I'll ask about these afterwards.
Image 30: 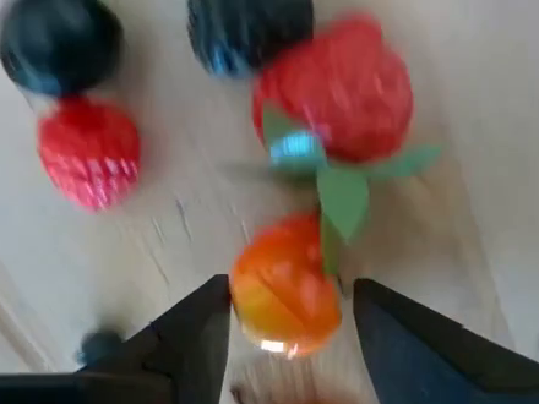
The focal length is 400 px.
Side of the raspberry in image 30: left.
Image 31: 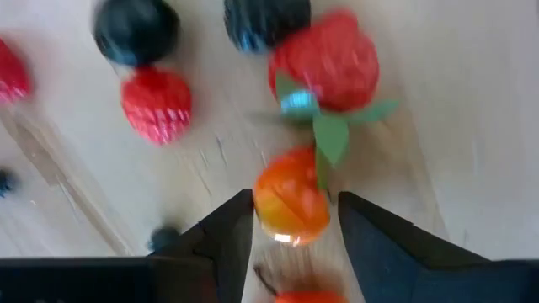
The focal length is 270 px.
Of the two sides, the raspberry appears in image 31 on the left.
